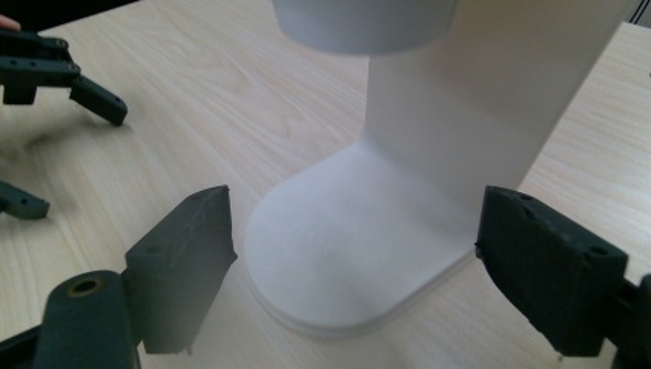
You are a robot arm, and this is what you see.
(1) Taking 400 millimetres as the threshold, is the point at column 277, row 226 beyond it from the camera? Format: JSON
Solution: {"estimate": false}
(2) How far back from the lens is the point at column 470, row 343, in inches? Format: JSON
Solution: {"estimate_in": 6.1}
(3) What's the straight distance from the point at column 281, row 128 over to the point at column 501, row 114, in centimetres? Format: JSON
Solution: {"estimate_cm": 16.4}
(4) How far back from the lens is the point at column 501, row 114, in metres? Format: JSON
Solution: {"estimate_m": 0.153}
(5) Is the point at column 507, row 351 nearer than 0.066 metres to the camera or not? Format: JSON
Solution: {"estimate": false}
